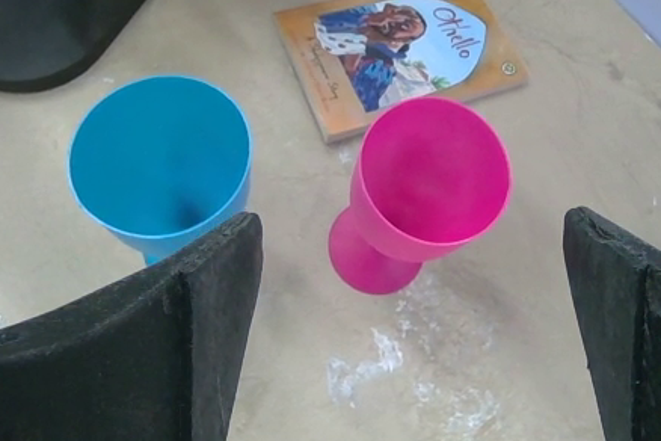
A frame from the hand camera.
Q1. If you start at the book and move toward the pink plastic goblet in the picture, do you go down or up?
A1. down

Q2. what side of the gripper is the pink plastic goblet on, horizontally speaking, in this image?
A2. right

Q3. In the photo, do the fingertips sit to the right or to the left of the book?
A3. right

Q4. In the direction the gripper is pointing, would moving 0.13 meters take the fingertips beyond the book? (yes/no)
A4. no

